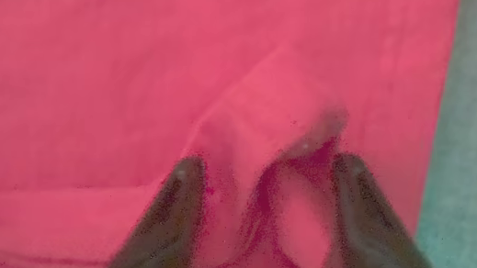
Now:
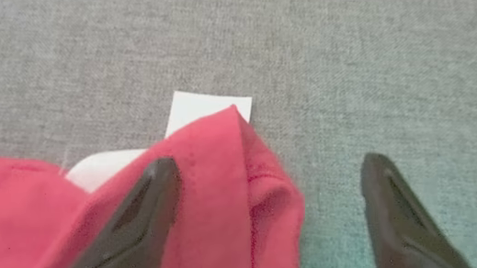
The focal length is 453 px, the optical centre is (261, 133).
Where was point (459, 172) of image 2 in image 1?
out of view
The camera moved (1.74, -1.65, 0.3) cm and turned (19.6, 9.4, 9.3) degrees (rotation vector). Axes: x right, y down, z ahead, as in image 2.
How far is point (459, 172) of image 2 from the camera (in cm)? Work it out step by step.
In image 1: out of view, so can't triangulate
Depth by eye ≈ 13.7 cm
